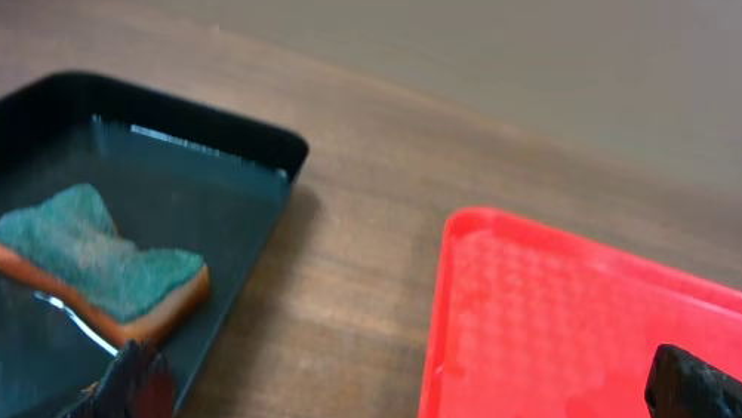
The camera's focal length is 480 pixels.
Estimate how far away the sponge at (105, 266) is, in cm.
23.6
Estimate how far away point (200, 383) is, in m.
0.230
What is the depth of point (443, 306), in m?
0.308
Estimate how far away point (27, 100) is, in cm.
30.6
